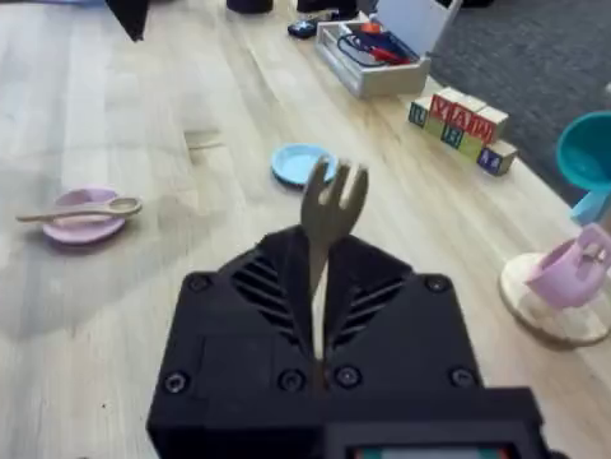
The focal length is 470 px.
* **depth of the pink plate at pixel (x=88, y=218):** 45.7 cm
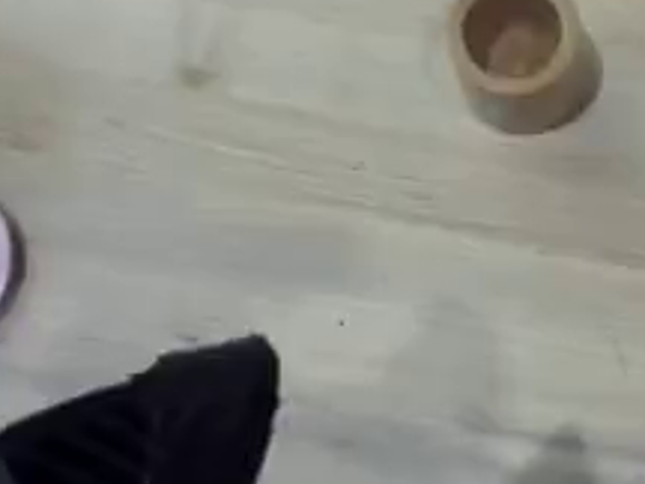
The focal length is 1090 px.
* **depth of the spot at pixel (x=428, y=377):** 50.8 cm
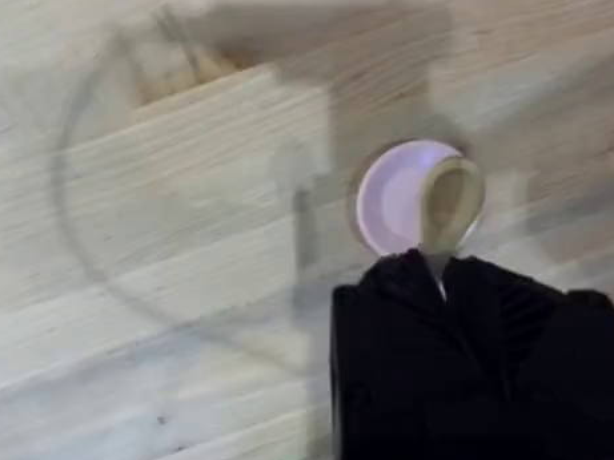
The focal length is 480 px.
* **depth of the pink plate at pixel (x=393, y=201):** 30.4 cm
